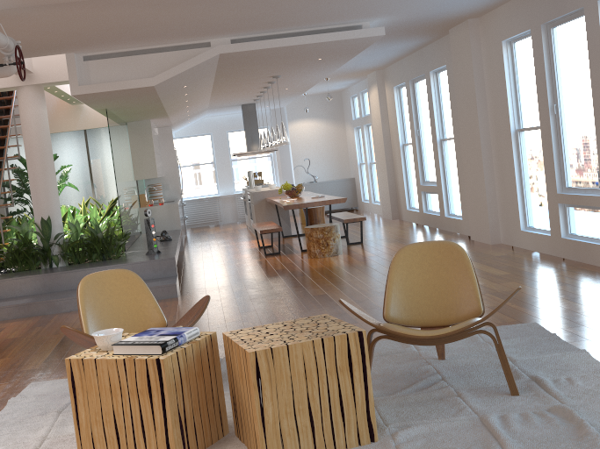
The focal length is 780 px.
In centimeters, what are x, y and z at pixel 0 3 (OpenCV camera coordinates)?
(-206, -152, 521)

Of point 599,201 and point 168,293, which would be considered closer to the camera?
point 599,201

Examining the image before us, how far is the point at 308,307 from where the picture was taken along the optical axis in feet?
22.7

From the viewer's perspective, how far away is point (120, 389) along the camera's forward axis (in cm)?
349

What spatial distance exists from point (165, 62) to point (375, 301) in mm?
3512

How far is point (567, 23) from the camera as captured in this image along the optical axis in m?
7.46

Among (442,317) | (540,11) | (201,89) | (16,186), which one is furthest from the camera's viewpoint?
(16,186)

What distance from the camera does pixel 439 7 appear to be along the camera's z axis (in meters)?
8.25

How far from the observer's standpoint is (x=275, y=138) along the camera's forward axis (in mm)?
11906

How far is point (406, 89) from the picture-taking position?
12.7m

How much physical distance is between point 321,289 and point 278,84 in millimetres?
5522

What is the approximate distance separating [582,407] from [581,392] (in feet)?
0.79

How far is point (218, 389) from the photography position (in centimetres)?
380

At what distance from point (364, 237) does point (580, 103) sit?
16.5ft

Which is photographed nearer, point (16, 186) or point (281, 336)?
point (281, 336)

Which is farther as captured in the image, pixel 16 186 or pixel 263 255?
pixel 16 186

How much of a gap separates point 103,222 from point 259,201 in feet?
13.0

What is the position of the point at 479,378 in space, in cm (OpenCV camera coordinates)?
(97, 84, 434)

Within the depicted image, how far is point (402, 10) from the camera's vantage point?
8.17 metres

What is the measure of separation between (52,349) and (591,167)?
5088mm

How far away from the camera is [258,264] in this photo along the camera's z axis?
10.2 metres

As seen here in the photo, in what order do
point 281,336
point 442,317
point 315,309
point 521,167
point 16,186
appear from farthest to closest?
point 16,186 → point 521,167 → point 315,309 → point 442,317 → point 281,336

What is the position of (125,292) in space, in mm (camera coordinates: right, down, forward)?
(-1144, 446, 5041)
